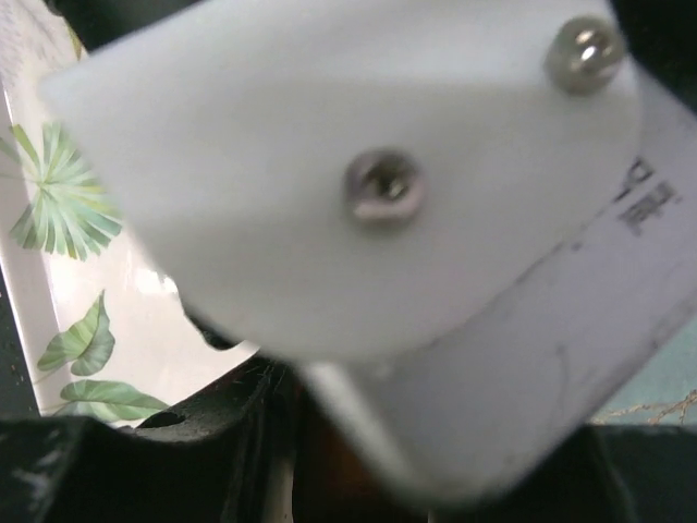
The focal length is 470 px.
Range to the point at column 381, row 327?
34mm
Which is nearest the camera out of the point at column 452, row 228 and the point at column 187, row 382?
the point at column 452, row 228
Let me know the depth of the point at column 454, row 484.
32mm
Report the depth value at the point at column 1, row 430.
35mm
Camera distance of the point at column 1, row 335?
274mm
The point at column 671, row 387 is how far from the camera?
320mm
